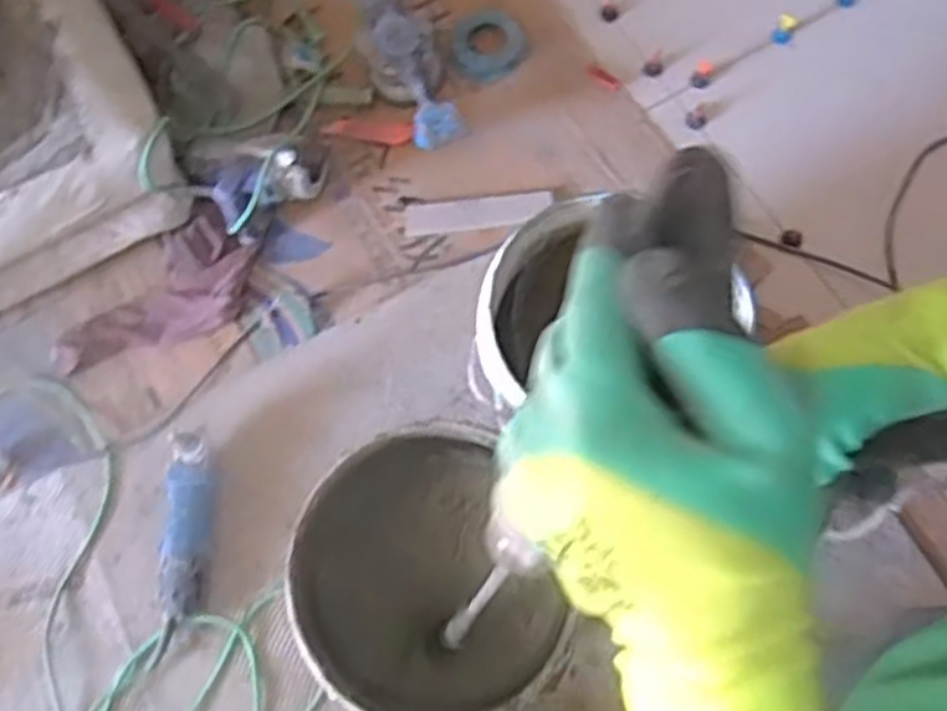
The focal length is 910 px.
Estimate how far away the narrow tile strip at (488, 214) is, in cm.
143.3
